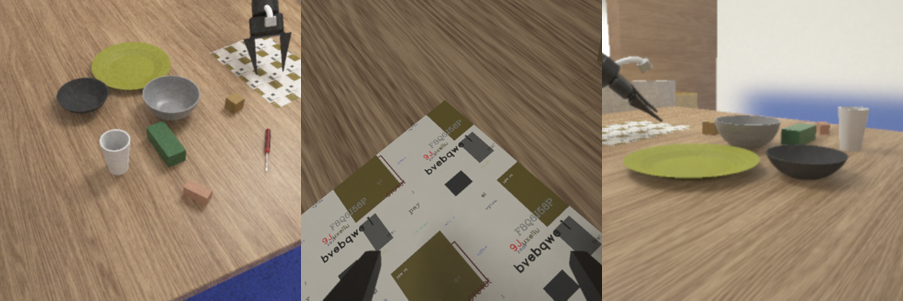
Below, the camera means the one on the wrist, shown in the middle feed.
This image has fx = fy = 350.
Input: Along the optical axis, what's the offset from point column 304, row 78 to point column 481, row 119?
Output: -52 mm
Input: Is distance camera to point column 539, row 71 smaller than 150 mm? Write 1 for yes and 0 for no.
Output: 0
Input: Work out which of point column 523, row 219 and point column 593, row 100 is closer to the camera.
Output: Point column 523, row 219
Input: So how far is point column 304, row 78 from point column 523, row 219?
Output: 180 mm
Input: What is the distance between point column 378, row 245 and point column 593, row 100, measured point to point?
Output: 132 mm
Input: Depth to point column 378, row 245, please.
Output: 168 mm
